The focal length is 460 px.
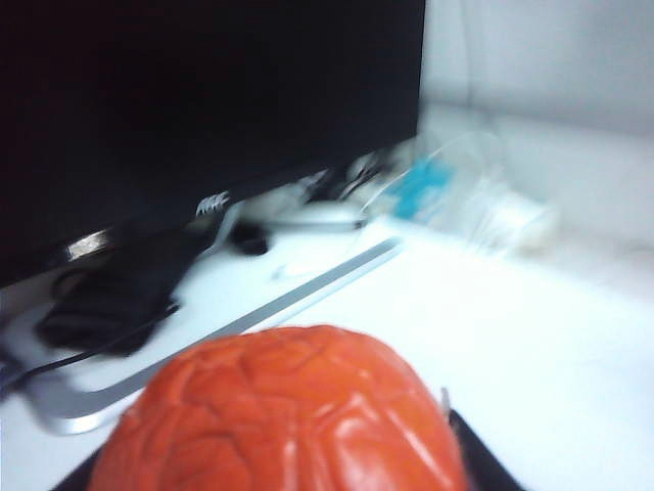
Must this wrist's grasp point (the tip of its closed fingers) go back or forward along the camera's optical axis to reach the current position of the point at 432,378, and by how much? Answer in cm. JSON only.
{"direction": "forward", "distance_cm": 21.6}

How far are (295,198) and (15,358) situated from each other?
0.36 metres

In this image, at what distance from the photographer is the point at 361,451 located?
6.5 centimetres

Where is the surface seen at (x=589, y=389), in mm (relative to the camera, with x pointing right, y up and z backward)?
(166, -93, -305)

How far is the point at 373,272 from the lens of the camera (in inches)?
17.05

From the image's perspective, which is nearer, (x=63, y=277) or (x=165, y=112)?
(x=165, y=112)

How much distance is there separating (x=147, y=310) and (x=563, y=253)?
0.49 m

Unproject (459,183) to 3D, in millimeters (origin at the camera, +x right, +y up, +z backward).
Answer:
(149, 76, -560)

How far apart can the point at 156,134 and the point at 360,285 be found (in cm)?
20.9

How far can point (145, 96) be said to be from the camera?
278mm

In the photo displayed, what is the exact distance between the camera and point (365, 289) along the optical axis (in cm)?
40.6

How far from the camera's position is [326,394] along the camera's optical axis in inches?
2.82

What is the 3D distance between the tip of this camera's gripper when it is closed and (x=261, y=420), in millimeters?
32

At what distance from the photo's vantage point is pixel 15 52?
22.7 centimetres

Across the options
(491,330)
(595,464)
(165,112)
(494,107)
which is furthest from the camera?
(494,107)

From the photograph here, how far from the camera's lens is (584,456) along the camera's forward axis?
0.26 m

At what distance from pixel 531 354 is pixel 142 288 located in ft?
0.95

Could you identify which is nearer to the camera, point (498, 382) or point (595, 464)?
point (595, 464)

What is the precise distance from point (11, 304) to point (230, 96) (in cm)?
22.7

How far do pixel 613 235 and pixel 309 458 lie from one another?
24.90 inches

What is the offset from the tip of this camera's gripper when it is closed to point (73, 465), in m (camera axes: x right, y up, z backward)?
(-0.132, -0.080, -0.155)

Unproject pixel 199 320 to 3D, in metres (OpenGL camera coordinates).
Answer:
(-0.106, -0.058, -0.364)

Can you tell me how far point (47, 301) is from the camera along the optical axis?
1.184ft

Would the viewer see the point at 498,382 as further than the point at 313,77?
No

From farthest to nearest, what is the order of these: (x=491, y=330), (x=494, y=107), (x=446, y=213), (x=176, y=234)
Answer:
(x=494, y=107)
(x=446, y=213)
(x=176, y=234)
(x=491, y=330)

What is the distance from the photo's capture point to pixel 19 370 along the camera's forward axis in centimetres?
29.4

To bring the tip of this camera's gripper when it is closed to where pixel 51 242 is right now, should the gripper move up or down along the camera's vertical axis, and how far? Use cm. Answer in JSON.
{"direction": "up", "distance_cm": 4.0}
